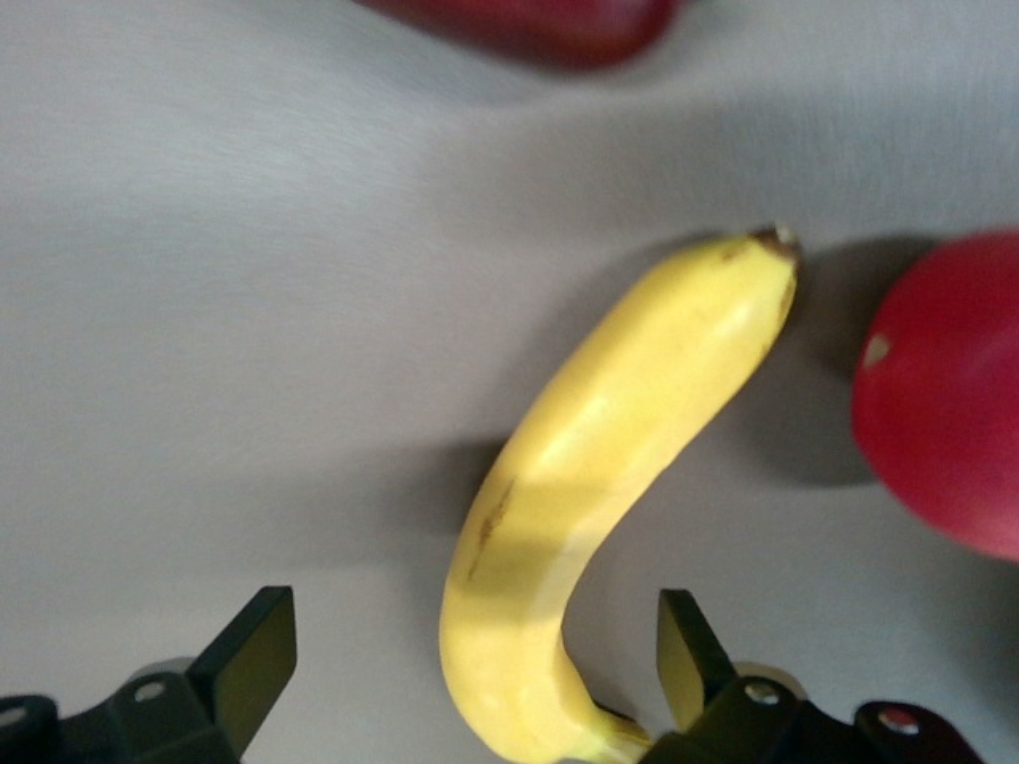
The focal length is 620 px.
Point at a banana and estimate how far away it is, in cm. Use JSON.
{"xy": [691, 330], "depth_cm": 14.7}
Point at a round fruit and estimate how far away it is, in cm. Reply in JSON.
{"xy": [935, 382], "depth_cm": 12.9}
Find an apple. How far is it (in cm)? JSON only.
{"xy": [561, 32], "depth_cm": 12.3}
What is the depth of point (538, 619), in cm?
17.3
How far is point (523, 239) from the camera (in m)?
0.173
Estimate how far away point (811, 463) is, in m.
0.192
